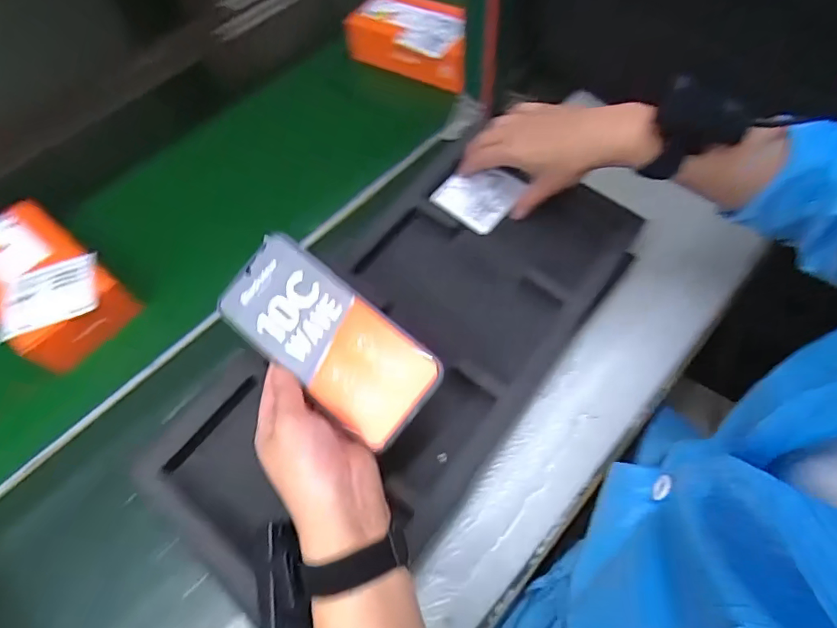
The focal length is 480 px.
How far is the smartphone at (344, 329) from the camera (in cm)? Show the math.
Opposite edges: (241, 269), (417, 413)
Actual span parallel to the image plane ≈ 16.9 cm
Span in pixels = √((417 - 241)² + (413 - 269)²) = 227 px
Distance from the camera = focal length × actual span / span in pixels = 480 × 16.9 / 227 = 35.7 cm
